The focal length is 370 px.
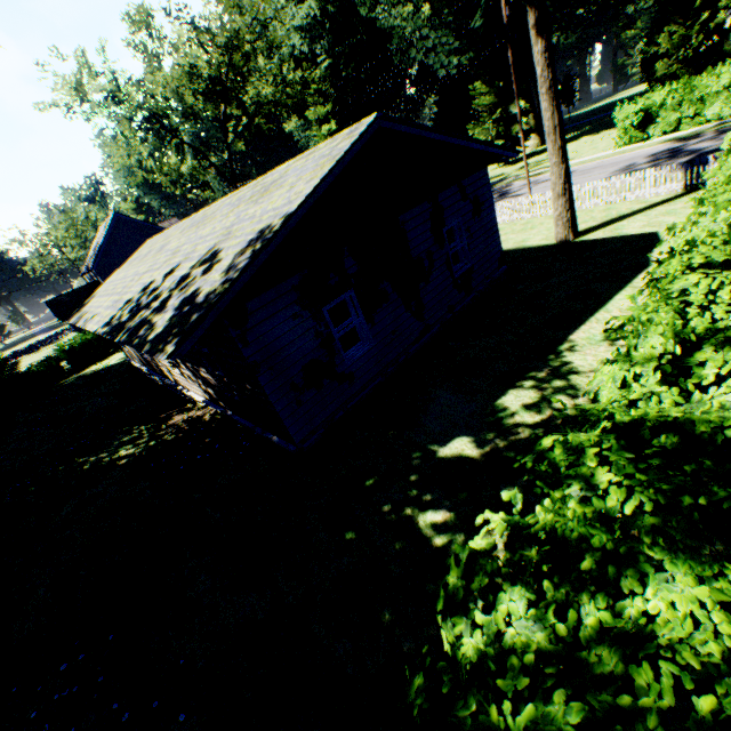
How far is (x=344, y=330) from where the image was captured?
29.0 ft

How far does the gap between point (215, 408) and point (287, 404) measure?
512cm

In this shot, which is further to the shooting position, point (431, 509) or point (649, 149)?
point (649, 149)

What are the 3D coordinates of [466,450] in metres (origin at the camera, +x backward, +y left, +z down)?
(-6.78, -1.88, 1.58)

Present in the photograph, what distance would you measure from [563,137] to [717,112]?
2026 cm

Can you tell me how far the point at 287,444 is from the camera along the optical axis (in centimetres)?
867

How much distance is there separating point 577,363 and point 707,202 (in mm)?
3552

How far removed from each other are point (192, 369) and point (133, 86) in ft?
97.9

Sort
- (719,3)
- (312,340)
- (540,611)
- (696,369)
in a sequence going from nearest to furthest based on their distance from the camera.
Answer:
(540,611)
(696,369)
(312,340)
(719,3)

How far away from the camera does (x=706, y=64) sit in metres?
31.4

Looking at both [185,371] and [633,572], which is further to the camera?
[185,371]

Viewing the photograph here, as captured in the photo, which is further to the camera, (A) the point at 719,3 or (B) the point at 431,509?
(A) the point at 719,3

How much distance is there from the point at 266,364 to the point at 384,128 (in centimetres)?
600

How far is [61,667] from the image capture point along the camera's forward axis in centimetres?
569

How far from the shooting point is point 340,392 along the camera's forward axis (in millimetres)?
8992

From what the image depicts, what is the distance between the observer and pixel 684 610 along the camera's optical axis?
7.46ft

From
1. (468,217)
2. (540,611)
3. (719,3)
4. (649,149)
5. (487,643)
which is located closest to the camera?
(487,643)

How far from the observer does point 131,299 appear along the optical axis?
11.6 meters

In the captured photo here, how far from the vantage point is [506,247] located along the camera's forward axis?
61.1 feet

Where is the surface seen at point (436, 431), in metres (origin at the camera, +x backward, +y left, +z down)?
(-7.52, -1.47, 1.35)

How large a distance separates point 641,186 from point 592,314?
13.0m

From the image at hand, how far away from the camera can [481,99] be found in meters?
40.3

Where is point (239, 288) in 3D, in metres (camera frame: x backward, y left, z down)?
(-6.47, 2.23, -1.36)
